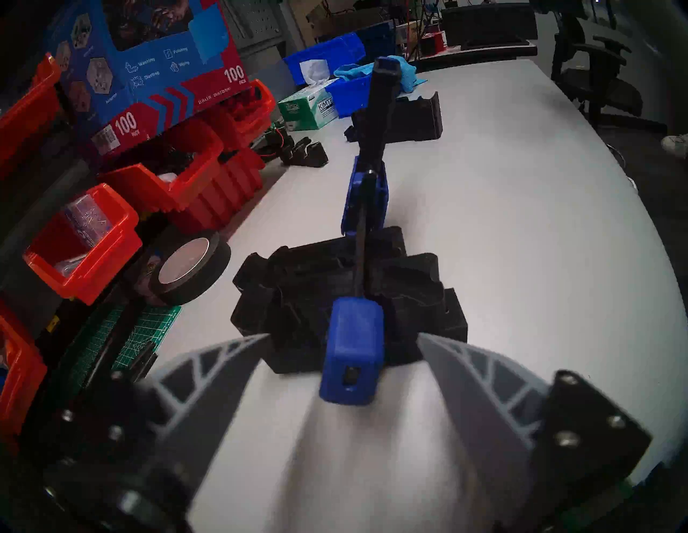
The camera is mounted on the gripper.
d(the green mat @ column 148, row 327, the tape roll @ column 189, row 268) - 3.5 inches
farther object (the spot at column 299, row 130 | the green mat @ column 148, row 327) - the spot at column 299, row 130
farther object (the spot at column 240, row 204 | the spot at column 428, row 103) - the spot at column 240, row 204
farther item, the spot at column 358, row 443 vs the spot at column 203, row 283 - the spot at column 203, row 283
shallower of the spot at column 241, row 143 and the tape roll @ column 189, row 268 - the tape roll @ column 189, row 268
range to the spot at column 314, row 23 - 33.7 inches
